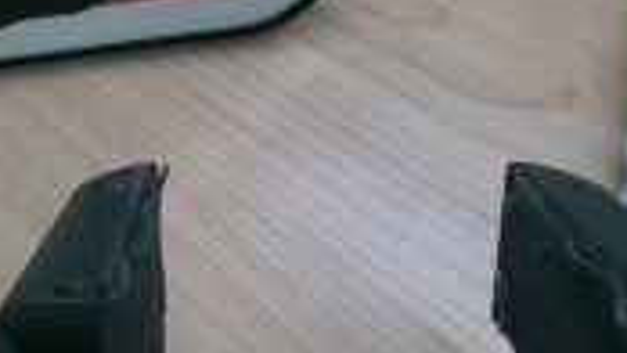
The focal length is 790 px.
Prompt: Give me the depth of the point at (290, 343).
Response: 6.1 in

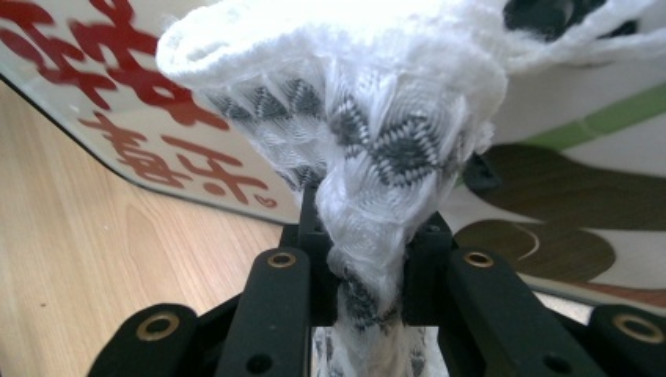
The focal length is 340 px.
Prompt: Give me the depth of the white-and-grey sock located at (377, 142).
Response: 2.6 in

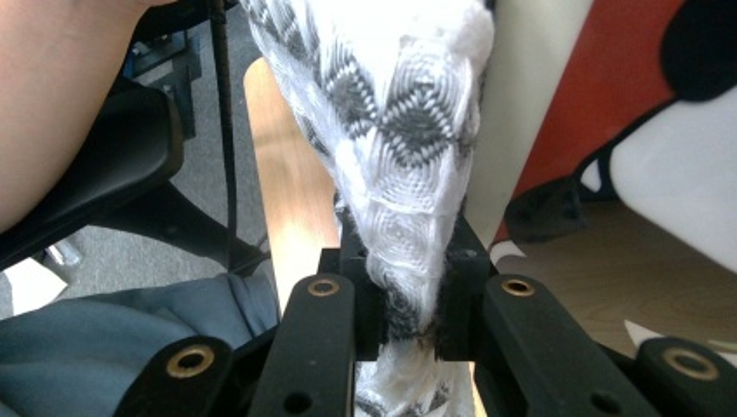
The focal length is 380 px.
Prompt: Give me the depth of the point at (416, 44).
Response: 2.2 in

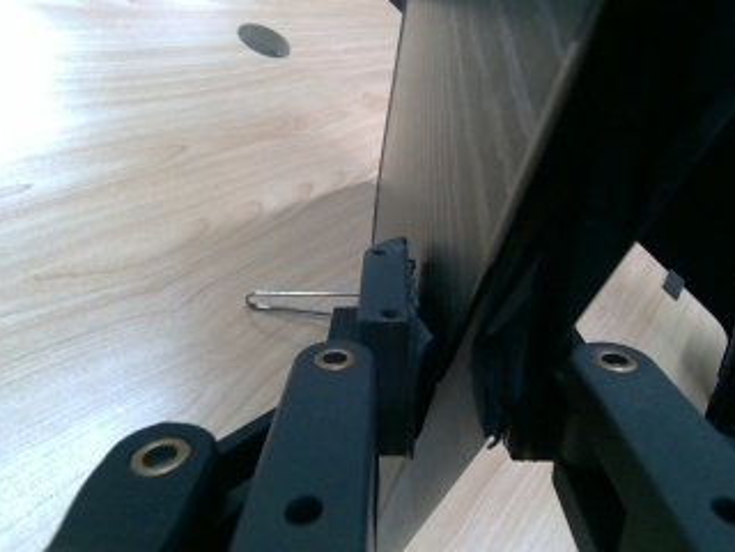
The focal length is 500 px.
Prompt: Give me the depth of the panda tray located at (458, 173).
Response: 3.3 in

